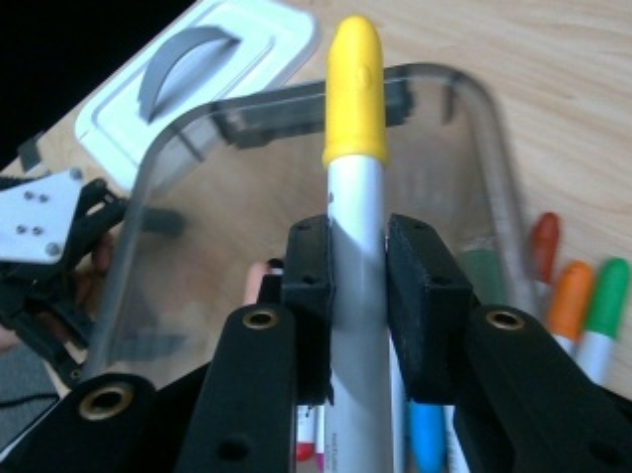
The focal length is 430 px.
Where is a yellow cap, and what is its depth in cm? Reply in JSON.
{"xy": [354, 120], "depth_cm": 11.9}
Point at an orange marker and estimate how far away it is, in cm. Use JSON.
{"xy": [575, 287], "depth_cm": 23.4}
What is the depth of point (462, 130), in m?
0.183
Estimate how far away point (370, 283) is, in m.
0.102
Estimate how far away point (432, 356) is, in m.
0.077
